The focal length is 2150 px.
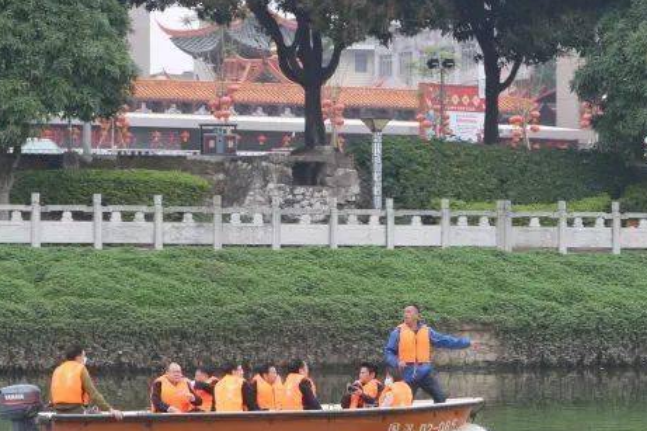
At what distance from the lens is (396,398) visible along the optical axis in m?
28.1

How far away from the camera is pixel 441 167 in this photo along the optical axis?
57161 millimetres

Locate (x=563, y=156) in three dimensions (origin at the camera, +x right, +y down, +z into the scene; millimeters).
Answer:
(6577, -1616, 58810)

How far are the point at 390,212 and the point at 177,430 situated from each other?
68.1 ft

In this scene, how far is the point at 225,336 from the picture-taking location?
134 feet

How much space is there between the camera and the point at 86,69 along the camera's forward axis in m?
50.0

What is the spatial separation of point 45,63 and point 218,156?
10.4 m

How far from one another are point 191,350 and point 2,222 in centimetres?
591

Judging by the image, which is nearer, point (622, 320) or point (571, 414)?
point (571, 414)

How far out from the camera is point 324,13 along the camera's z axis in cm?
5428

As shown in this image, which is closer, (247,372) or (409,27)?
(247,372)

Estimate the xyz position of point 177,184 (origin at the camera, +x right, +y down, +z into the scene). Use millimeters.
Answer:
(-3585, -758, 53015)

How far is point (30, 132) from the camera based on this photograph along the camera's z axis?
163 ft

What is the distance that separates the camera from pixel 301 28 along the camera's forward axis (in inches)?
2292

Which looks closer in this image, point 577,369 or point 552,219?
point 577,369

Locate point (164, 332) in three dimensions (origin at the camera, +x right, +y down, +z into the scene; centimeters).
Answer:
(-297, 219, 4044)

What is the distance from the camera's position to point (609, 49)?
55.5 metres

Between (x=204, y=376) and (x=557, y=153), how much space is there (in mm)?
32295

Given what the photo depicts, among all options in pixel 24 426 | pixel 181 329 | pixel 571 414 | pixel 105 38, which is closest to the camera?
pixel 24 426

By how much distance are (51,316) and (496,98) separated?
24976 mm

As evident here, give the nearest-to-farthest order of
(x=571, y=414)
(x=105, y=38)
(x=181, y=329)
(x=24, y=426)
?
1. (x=24, y=426)
2. (x=571, y=414)
3. (x=181, y=329)
4. (x=105, y=38)

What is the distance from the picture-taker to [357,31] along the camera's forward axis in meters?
54.3

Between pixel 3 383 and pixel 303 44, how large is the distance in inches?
888
